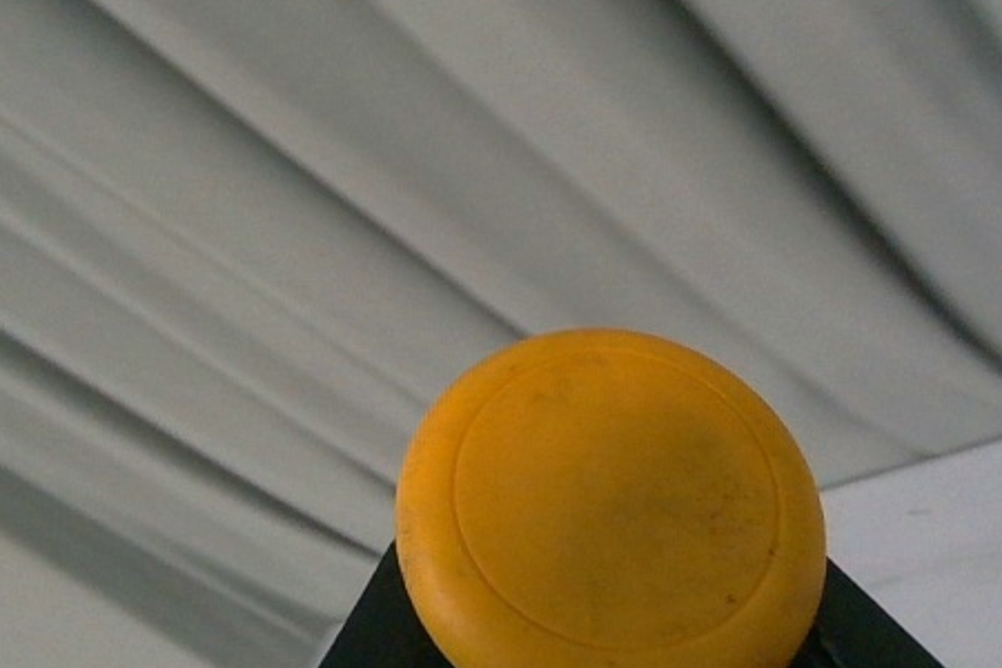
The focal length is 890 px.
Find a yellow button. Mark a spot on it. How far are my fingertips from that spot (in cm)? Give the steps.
Where the fingertips would meet: pixel (547, 497), depth ≈ 10.0 cm
Yellow button: pixel (613, 555), depth ≈ 6.9 cm
Ahead = object depth - fingertip depth = 6.9 - 10.0 = -3.1 cm
Right of the fingertips ≈ 0.3 cm
Down from the fingertips ≈ -0.2 cm
Distance = √(ahead² + right² + down²) = √((-3.1)² + 0.3² + (-0.2)²) = 3.1 cm
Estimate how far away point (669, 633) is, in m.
0.066
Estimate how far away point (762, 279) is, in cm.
34.6
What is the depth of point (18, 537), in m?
0.818
